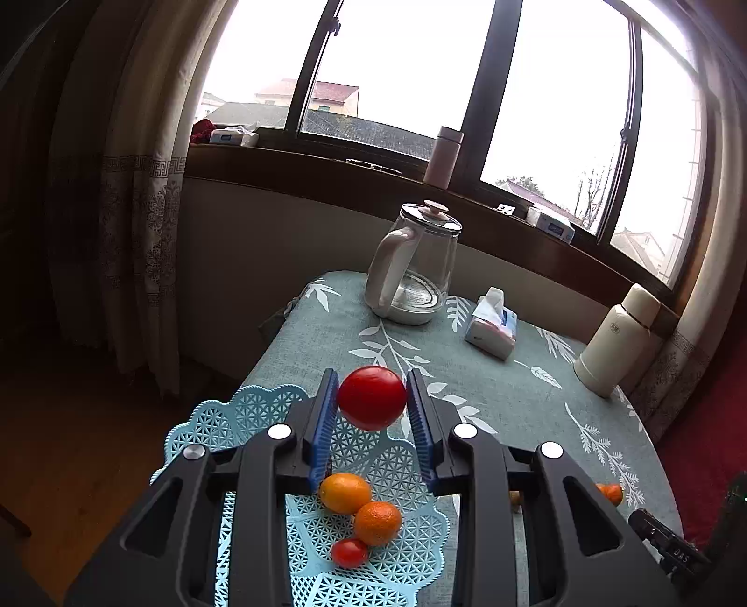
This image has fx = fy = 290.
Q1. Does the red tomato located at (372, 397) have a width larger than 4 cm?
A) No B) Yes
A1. A

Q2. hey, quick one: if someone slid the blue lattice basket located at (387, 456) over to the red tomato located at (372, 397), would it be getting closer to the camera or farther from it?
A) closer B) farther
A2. A

